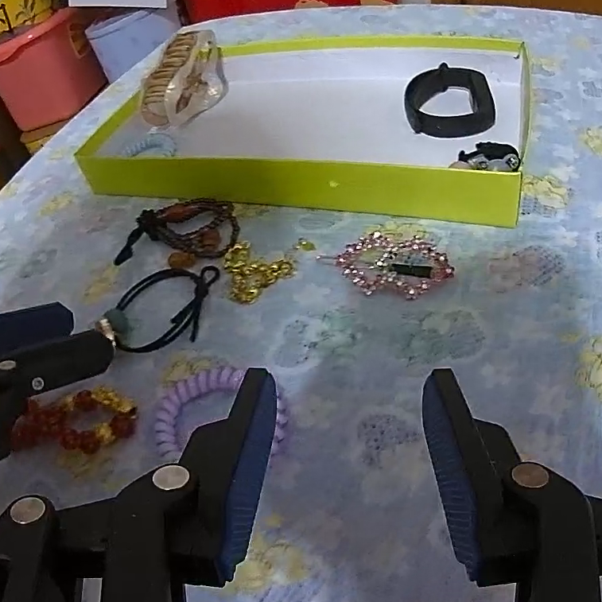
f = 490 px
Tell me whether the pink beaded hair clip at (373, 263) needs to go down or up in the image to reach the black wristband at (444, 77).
up
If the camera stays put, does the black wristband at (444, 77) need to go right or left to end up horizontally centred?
left
